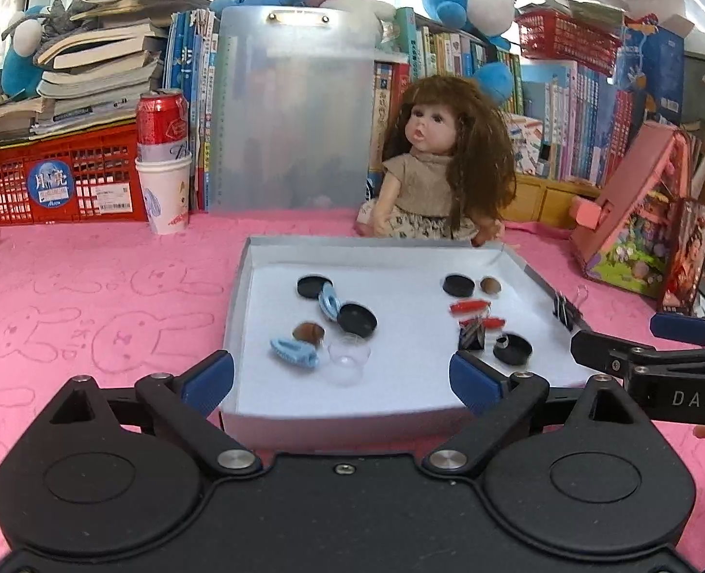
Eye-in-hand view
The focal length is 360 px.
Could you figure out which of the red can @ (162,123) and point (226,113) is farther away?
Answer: Point (226,113)
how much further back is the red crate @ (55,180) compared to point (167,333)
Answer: 13.3 centimetres
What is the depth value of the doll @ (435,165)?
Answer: 43.0 centimetres
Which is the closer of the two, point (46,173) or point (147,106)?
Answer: Point (147,106)
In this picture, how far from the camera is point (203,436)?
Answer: 6.6 centimetres
